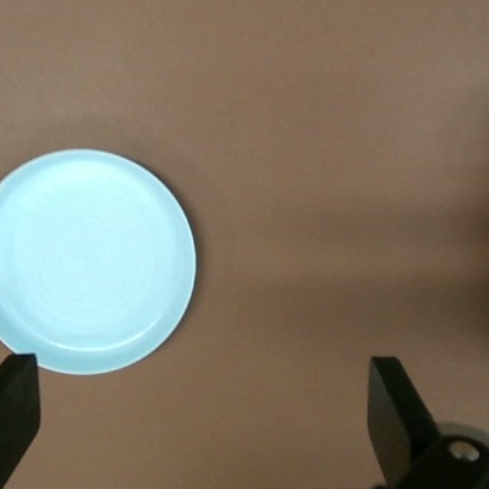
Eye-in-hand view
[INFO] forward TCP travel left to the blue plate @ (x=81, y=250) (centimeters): 30.6
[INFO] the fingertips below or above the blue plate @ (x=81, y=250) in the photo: below
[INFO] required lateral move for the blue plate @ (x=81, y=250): left
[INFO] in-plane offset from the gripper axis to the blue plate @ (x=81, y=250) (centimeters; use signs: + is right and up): (-12.3, -2.7)
